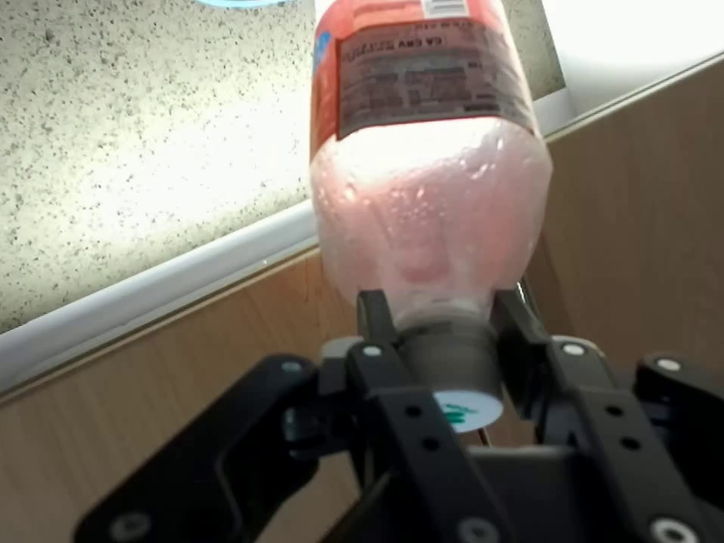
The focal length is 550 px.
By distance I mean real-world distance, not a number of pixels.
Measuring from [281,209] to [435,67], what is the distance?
439 millimetres

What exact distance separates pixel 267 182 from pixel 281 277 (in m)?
0.317

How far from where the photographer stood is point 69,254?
20.36 inches

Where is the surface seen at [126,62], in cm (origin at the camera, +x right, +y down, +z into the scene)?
(-22.8, -20.2, 52.9)

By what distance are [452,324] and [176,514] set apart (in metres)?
0.095

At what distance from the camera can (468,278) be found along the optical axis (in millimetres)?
166

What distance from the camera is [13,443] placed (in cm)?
24.9

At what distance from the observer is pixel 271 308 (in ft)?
0.975

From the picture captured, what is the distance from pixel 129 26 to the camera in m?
0.528

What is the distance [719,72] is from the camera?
17.17 inches

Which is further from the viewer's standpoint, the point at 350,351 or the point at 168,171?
the point at 168,171

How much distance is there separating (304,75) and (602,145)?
340 mm

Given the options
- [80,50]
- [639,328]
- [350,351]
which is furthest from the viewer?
[80,50]

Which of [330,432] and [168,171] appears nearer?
[330,432]

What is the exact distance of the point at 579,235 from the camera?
0.385m

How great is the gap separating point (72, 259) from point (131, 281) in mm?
57

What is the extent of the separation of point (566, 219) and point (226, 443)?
33.4 centimetres

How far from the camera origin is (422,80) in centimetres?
17.9

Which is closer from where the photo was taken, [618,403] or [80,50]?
[618,403]

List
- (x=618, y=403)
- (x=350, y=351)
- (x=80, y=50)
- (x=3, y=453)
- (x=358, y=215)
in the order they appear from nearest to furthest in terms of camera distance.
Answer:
(x=618, y=403), (x=350, y=351), (x=358, y=215), (x=3, y=453), (x=80, y=50)

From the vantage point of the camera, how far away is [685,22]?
622 millimetres

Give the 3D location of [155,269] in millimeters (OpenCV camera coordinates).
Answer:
(-208, -2, 549)

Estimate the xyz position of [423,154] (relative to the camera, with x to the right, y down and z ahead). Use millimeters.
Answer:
(19, -36, 170)
